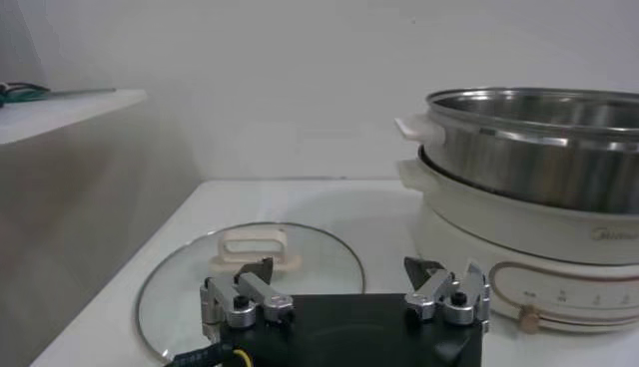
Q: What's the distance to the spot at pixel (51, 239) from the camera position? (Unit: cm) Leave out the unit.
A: 82.3
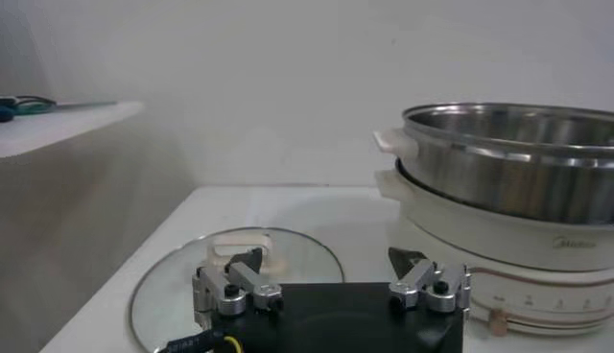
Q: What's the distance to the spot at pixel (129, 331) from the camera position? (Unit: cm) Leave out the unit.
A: 36.3
